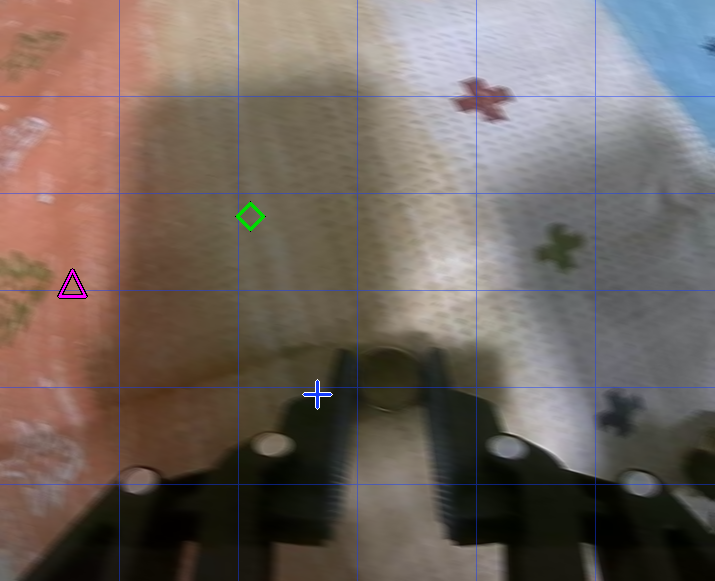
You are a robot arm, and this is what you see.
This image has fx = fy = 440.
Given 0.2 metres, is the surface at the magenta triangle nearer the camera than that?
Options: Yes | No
Yes
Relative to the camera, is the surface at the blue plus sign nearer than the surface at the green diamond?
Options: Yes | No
Yes
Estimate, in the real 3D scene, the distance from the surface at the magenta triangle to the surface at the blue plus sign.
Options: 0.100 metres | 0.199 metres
0.100 metres
